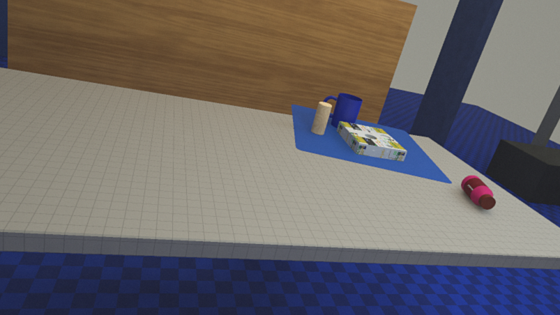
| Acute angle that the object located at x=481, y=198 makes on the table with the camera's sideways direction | 87° |
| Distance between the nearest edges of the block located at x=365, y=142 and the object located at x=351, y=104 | 1.4 cm |
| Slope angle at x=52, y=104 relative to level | 0° |
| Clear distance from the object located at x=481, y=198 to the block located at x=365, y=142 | 15.0 cm |
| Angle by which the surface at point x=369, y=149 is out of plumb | 0° |
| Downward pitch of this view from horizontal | 22° |
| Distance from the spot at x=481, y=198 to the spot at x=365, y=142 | 28.8 cm |
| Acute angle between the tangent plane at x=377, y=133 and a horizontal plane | 1° |
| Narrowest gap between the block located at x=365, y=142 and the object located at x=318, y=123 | 5.3 cm |
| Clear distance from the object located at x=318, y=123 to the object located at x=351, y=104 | 8.6 cm |
